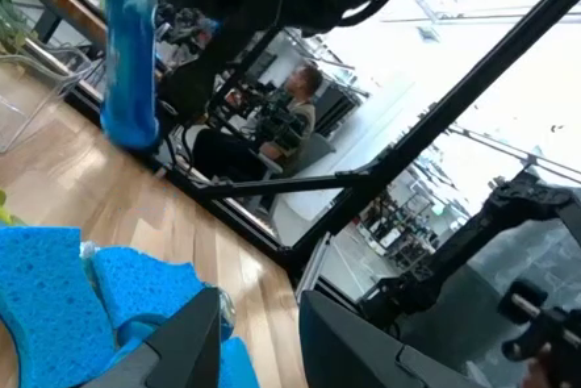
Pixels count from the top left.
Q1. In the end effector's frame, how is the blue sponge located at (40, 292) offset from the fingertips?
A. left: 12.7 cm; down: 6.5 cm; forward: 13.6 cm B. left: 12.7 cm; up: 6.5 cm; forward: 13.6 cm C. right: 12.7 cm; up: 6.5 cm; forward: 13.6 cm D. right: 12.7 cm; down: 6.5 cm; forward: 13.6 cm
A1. A

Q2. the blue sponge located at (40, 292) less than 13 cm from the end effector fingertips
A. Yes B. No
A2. B

